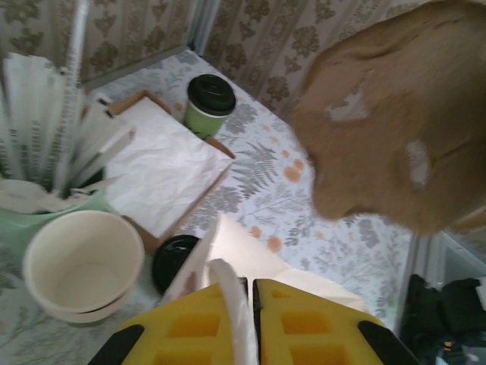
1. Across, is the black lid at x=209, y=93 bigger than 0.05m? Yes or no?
Yes
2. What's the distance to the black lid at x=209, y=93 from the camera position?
Close to 489mm.
